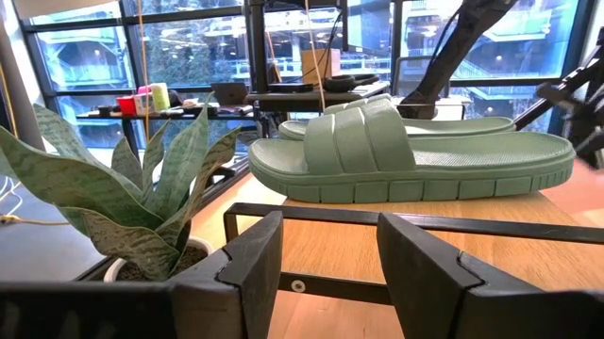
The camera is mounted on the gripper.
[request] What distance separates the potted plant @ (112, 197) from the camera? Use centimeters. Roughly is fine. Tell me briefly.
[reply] 22 centimeters.
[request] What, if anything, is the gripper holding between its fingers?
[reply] Nothing; it is empty.
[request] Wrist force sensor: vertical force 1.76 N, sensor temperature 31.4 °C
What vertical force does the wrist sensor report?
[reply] 1.76 N
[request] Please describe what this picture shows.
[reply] The picture shows a robot gripper in front of a pair of green slide sandals on a wooden surface, with a potted plant to the left and large windows in the background.
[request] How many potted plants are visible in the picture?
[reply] One potted plant.
